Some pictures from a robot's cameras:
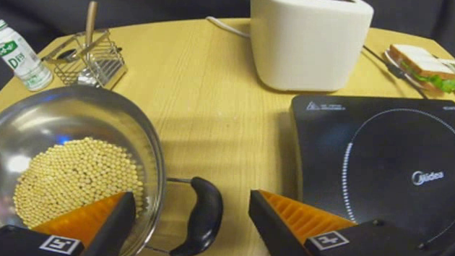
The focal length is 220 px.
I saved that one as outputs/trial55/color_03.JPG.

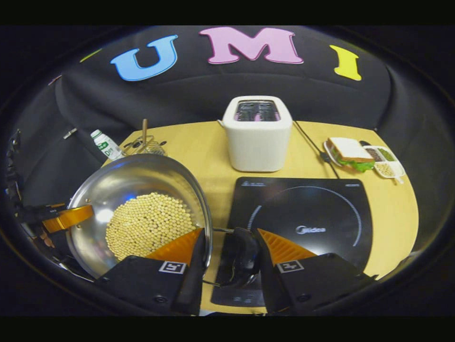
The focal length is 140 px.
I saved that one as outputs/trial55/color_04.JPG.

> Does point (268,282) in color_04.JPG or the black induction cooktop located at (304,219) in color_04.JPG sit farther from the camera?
black induction cooktop located at (304,219) in color_04.JPG
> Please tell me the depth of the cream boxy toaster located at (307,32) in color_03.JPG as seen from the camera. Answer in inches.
7.5
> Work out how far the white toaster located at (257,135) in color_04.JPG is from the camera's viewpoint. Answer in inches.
8.8
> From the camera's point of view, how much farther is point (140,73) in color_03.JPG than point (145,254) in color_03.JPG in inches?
6.3
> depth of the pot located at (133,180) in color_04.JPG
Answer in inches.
8.2
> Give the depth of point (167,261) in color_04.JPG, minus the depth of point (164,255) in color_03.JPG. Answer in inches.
-3.5
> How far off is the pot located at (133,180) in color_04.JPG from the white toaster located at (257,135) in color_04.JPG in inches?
8.9
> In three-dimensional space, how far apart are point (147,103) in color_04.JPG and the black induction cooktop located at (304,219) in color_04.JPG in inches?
33.0
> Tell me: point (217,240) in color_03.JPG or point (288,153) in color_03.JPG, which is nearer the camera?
point (217,240) in color_03.JPG
